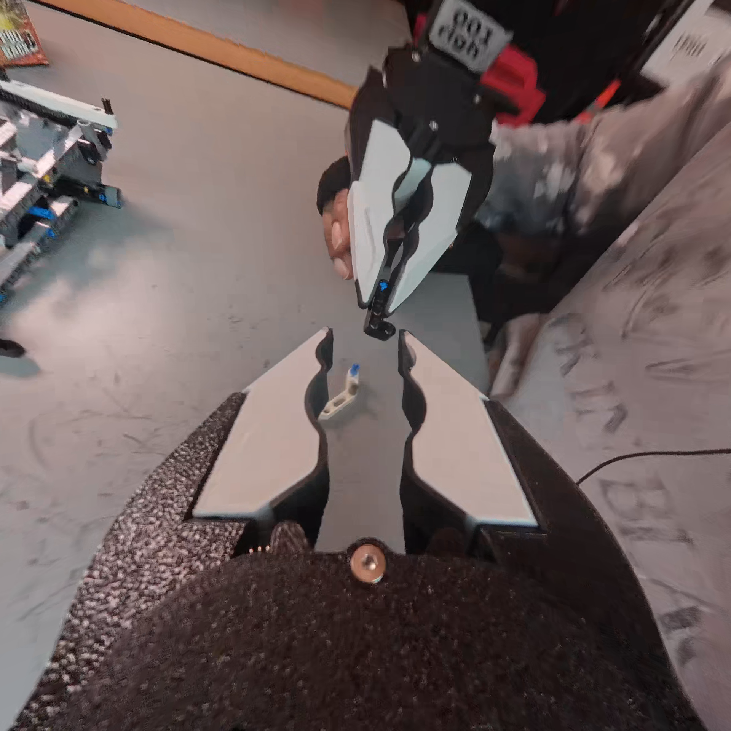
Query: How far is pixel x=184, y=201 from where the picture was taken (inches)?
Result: 11 inches
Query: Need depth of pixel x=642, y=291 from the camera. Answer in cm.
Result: 18 centimeters
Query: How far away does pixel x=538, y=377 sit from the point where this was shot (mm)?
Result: 218 millimeters
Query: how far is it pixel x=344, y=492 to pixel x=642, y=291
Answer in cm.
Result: 21 centimeters
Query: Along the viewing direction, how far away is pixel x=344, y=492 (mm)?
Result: 180 millimeters
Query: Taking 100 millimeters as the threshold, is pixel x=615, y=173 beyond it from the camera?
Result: yes
